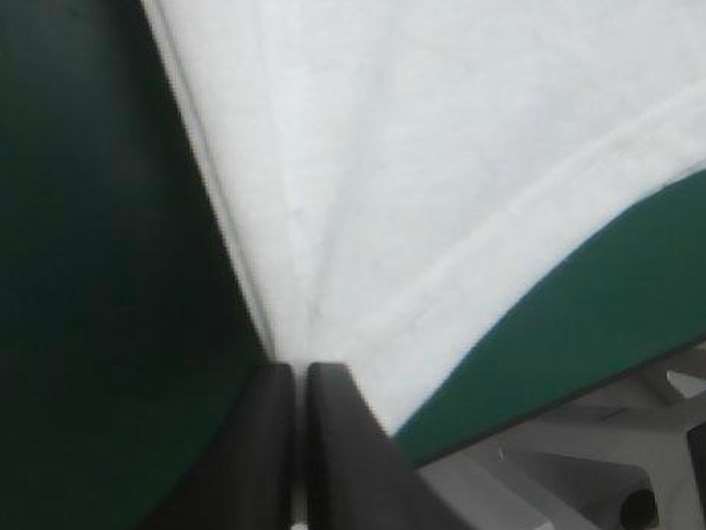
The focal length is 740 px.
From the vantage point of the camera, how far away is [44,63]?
0.156 m

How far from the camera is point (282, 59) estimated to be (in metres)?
0.167

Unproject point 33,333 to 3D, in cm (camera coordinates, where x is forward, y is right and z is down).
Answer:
(16.7, -7.3, 1.6)

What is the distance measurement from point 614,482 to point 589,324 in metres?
0.276

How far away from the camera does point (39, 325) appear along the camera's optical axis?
0.547 feet

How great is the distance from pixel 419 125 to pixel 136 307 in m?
0.083

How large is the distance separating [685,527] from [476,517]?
11.7cm

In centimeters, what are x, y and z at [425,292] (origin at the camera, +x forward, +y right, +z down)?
(19.0, 1.8, 0.7)

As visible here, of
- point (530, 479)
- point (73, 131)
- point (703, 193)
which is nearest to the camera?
point (73, 131)

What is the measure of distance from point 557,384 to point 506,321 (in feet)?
0.087

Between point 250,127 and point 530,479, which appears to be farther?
point 530,479

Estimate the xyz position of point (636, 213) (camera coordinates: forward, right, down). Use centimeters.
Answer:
(21.8, 8.0, -1.5)

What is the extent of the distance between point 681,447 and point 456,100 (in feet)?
0.697

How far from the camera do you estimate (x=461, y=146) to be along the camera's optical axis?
19.3 cm

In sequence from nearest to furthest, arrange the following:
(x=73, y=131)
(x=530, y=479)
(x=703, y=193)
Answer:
(x=73, y=131) → (x=703, y=193) → (x=530, y=479)

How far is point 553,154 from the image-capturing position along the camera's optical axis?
0.208 m

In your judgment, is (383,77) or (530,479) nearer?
(383,77)

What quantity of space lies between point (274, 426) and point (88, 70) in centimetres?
10.3

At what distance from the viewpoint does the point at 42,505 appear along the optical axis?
0.176 metres

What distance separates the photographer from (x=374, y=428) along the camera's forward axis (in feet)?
0.316

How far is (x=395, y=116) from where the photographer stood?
0.184 meters

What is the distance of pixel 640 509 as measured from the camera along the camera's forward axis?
45.3cm
